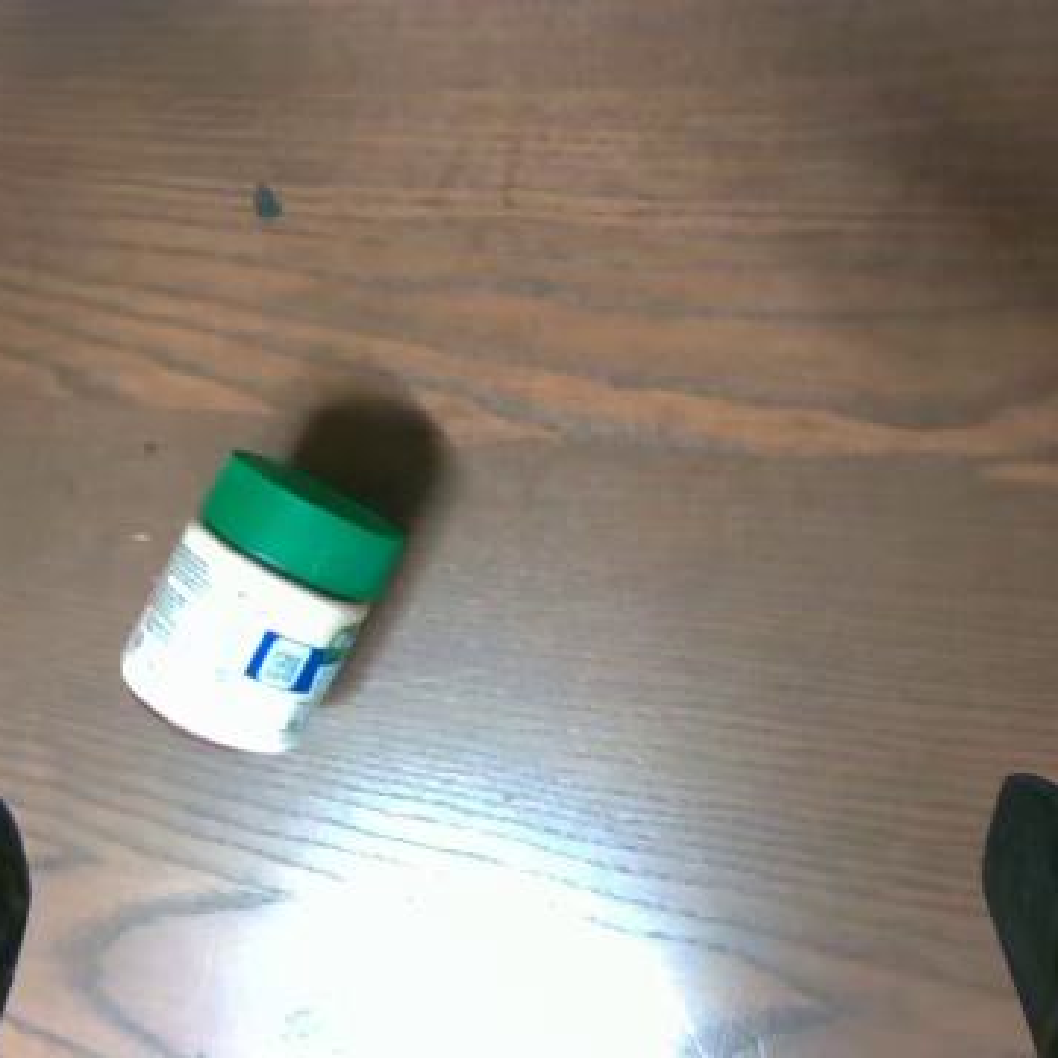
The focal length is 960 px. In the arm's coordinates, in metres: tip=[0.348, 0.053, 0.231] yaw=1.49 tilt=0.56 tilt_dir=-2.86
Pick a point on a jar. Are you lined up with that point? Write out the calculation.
Jar: at (283, 556)
Where the gripper would land: (643, 687)
Offset right in the image: about -0.105 m
Offset up in the image: about 0.042 m
Image right, in the arm's axes = (cos(yaw), sin(yaw)) = (cos(1.49), sin(1.49)) = (0.081, 0.997)
Image up, in the arm's axes = (-sin(yaw), cos(yaw)) = (-0.997, 0.081)
Move = offset right * image right + offset up * image up = -0.105 * (0.081, 0.997) + 0.042 * (-0.997, 0.081) = (-0.050, -0.101) m
Goal = tip + move = (0.348, 0.053) + (-0.050, -0.101) = (0.298, -0.048) m
Length of the move = sqrt((-0.050)^2 + (-0.101)^2) = 0.113 m
Lined up (within 0.02 m)? 0.113 >= 0.02, so no
